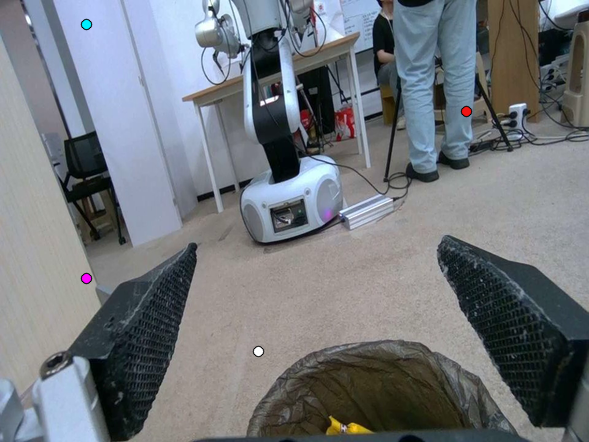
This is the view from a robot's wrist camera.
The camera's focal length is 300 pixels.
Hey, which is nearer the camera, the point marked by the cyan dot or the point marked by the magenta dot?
Looks like the point marked by the magenta dot.

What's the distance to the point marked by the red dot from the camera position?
1.51 m from the camera.

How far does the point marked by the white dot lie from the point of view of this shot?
It's roughly 0.83 m from the lens.

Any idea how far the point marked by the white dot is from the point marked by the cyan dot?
Best guess: 1.98 m.

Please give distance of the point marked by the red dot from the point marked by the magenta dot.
approx 1.88 m

